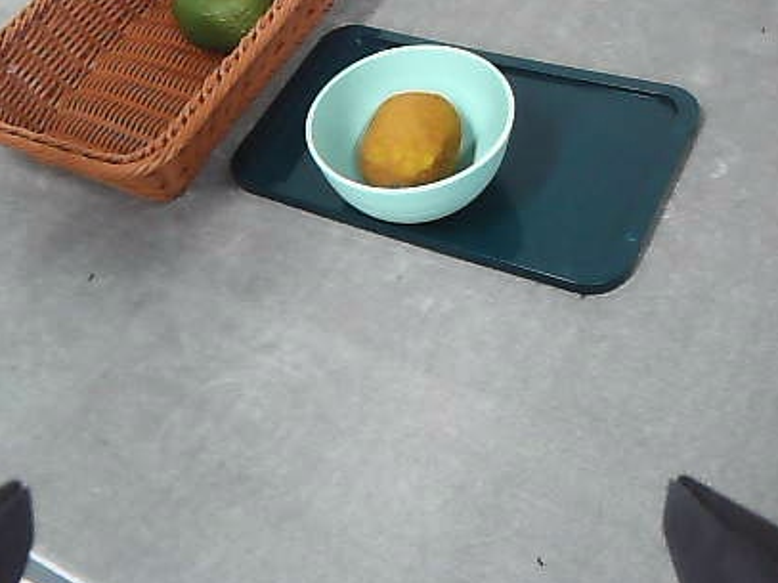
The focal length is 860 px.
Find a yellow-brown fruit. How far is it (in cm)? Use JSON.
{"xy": [411, 138], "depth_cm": 49.3}
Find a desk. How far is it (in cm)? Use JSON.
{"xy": [486, 457], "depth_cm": 42.7}
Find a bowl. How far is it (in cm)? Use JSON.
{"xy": [352, 151], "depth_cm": 52.5}
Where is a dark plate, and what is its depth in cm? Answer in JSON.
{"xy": [601, 171], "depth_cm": 51.5}
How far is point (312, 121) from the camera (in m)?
0.501
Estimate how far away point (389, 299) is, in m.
0.495
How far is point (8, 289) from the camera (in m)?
0.550
